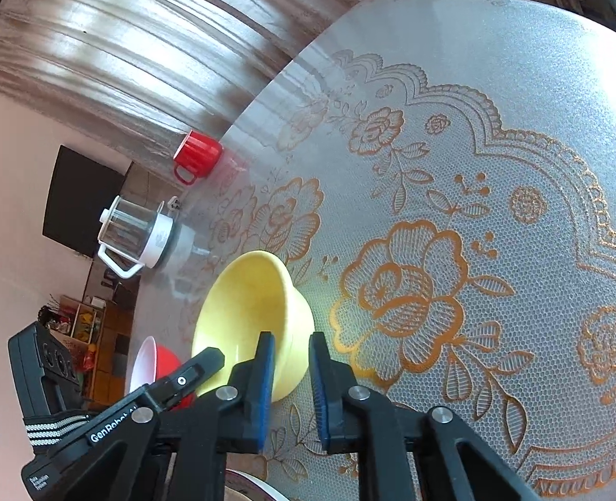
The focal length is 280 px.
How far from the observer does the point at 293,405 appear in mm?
158

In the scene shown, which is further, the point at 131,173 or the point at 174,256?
the point at 131,173

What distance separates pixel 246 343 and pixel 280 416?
61 millimetres

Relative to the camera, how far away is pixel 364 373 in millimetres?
135

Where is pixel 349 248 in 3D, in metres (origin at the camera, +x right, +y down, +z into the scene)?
(0.028, -0.001, 0.184)

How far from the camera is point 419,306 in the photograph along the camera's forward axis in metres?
0.131

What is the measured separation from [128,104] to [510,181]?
1.883 m

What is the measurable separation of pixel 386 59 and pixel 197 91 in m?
1.509

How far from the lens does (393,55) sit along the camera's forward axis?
24.6 centimetres

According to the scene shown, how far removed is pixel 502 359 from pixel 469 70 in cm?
21.2

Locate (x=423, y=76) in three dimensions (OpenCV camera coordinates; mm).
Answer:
(106, -158, 197)

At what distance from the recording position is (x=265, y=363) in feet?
0.304

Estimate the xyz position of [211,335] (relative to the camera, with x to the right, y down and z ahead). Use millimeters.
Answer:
(-72, 63, 191)

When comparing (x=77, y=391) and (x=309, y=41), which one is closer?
(x=77, y=391)

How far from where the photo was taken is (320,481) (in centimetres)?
11.7

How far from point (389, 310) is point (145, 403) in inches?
5.52

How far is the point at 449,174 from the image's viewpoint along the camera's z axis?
14.8cm

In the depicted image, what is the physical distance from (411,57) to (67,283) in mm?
3386

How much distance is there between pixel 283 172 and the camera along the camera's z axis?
0.301 m

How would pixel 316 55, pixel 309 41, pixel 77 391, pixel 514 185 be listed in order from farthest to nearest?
pixel 309 41, pixel 316 55, pixel 77 391, pixel 514 185

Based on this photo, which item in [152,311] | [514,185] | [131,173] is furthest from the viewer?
[131,173]

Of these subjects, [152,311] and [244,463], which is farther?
[152,311]

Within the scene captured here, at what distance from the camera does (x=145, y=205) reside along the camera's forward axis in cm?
186.3
